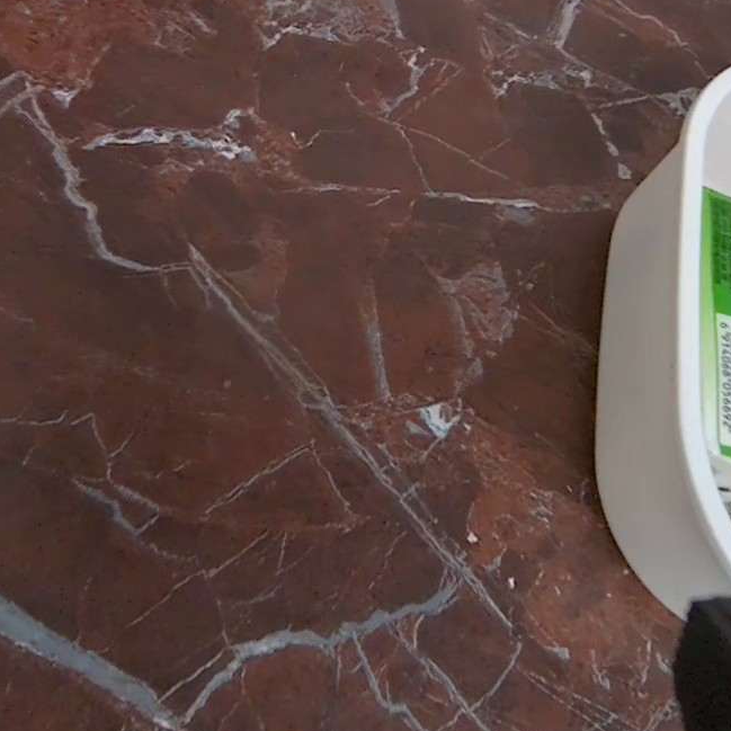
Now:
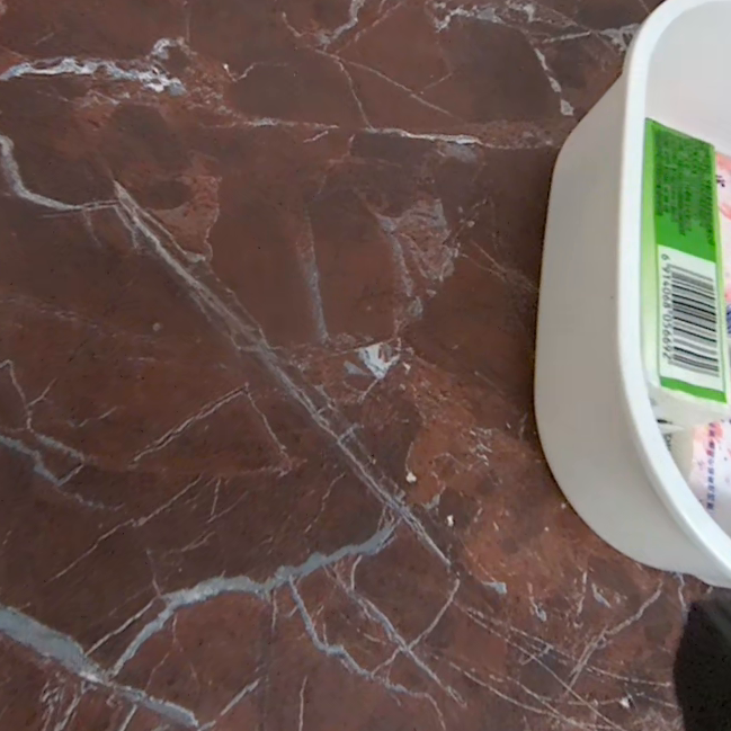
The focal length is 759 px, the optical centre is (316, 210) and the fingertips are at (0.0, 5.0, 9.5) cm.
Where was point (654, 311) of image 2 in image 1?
[714, 377]
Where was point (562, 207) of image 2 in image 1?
[621, 270]
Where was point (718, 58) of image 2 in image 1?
out of view
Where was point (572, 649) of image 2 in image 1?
[637, 719]
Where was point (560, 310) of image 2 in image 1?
[619, 373]
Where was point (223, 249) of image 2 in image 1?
[290, 309]
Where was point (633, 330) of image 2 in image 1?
[693, 391]
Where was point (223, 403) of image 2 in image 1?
[290, 459]
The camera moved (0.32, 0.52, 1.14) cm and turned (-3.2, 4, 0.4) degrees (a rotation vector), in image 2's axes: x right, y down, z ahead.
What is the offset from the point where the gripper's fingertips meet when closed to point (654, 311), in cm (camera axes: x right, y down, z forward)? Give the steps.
Match in image 1: (714, 377)
Lens distortion: small, but non-square pixels can throw off triangulation
Depth by eye ≈ 19.2 cm
Right of the camera ≈ 8.6 cm
Down from the camera ≈ 2.4 cm
From the fingertips = (right, down, depth) − fingertips = (8.6, 2.4, 19.2) − (0.0, 5.0, 9.5) = (8.6, -2.6, 9.7) cm
Is that point where the fingertips would close? no
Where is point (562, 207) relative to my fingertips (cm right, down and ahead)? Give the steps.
Match in image 1: (621, 270)
Lens distortion: small, but non-square pixels can throw off triangulation
Depth by eye ≈ 23.5 cm
Right of the camera = (x − centre x) × depth ÷ focal length = (562 − 316) × 23.5 ÷ 759 = 7.6 cm
Down from the camera = (y − centre y) × depth ÷ focal length = (207 − 210) × 23.5 ÷ 759 = -0.1 cm
From the fingertips = (right, down, depth) − fingertips = (7.6, -0.1, 23.5) − (0.0, 5.0, 9.5) = (7.6, -5.1, 14.0) cm
Is that point where the fingertips would close? no
